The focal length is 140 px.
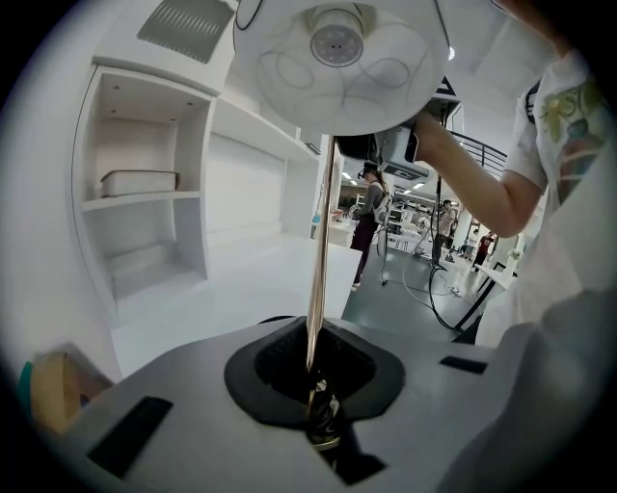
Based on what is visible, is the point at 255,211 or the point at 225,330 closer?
the point at 225,330

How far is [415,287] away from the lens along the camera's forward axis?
201.7cm

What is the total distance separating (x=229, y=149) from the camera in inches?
20.88

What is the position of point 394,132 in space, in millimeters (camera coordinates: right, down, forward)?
(97, -130, 126)

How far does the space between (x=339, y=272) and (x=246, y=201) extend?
0.58 metres

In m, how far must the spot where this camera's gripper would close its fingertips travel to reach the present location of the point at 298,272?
0.40

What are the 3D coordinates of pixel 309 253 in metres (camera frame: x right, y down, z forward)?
(0.003, 0.037, 0.706)

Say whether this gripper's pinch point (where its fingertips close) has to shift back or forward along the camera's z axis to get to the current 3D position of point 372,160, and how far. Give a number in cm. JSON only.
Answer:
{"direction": "forward", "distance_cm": 6.9}

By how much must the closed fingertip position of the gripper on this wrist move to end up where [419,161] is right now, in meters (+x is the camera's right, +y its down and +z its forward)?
(0.137, -0.165, 0.038)

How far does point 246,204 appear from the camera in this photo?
2.358ft

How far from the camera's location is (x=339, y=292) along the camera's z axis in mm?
431

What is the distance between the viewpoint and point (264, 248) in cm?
67.3

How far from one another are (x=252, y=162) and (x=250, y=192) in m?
0.16

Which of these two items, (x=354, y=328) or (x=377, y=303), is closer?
(x=354, y=328)

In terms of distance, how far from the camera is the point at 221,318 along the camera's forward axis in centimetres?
26.0

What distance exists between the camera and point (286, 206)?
3.258 ft

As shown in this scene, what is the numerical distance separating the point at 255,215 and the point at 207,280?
52.1 centimetres

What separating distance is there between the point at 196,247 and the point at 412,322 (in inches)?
76.32

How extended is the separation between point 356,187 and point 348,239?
280.6 cm

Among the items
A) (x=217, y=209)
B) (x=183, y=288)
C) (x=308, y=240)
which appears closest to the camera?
(x=183, y=288)

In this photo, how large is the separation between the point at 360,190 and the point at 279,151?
3.50 m

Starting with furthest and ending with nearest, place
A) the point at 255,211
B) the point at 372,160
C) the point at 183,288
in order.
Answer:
the point at 255,211, the point at 183,288, the point at 372,160

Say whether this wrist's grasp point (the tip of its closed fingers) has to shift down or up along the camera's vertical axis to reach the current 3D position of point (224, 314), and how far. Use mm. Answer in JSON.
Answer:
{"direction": "down", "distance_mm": 95}

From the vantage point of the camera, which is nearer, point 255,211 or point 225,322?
point 225,322

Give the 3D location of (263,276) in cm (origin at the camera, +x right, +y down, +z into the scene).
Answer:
(-14.6, 9.8, 44.7)

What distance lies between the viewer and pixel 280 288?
15.96 inches

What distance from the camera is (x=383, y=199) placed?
1.61 meters
